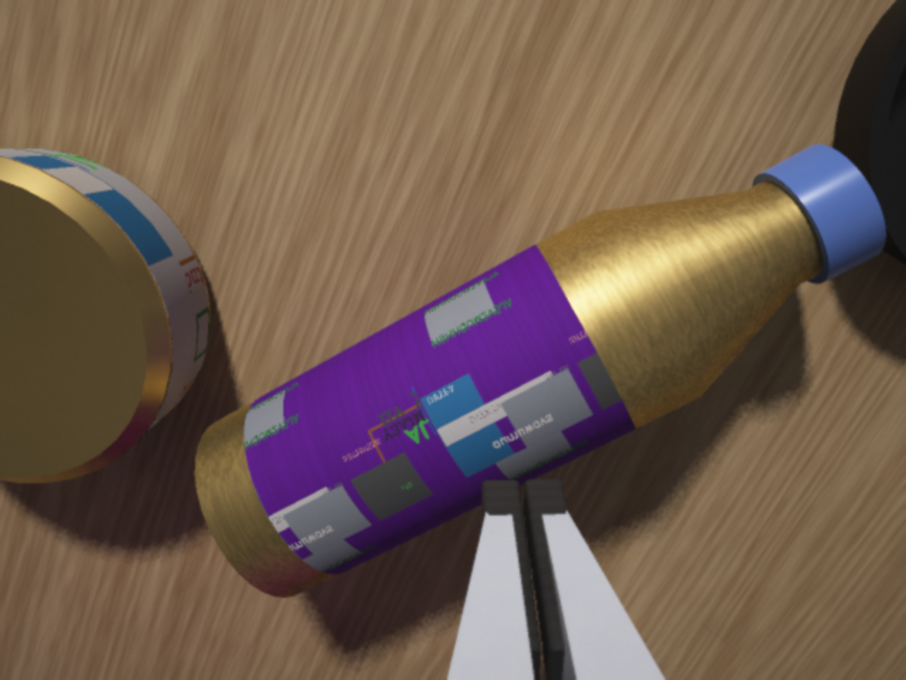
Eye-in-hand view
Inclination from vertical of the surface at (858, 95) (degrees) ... 9°
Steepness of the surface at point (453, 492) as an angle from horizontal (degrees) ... 23°
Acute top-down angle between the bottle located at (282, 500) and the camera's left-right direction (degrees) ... 30°
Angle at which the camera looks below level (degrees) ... 72°
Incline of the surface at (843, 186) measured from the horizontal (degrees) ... 32°
